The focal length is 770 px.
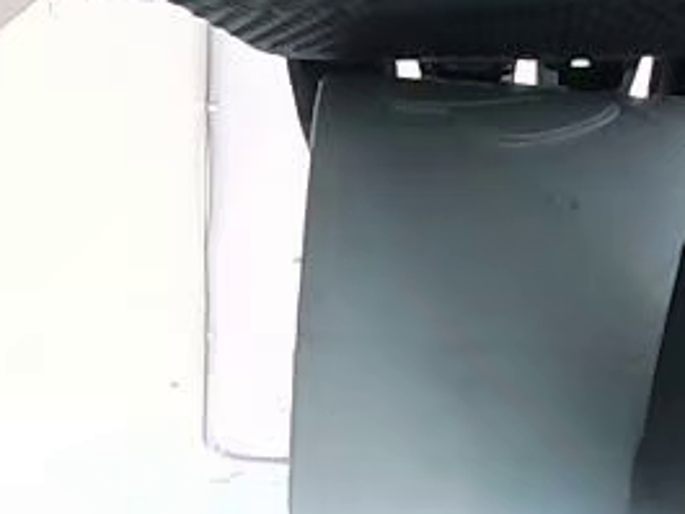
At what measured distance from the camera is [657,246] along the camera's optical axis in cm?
8.0

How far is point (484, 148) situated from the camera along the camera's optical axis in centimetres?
8.8

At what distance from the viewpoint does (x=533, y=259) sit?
8.3 centimetres

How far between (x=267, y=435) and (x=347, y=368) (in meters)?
0.890

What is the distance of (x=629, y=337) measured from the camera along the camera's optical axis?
0.259ft

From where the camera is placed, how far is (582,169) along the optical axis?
3.33 inches

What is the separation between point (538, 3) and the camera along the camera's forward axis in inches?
2.37

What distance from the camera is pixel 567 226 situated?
3.27 inches

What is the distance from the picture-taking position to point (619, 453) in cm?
7.7

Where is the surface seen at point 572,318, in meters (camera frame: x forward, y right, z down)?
(0.080, 0.025, 0.007)

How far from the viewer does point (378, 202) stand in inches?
3.41

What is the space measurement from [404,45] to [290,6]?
16 mm

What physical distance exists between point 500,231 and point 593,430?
0.079 ft

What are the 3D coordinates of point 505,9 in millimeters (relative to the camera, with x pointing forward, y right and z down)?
(62, 13, -20)

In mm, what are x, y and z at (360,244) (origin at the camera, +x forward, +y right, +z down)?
(86, 2, -1)

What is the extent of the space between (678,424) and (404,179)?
4.0 centimetres

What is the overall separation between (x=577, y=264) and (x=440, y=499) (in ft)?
0.098
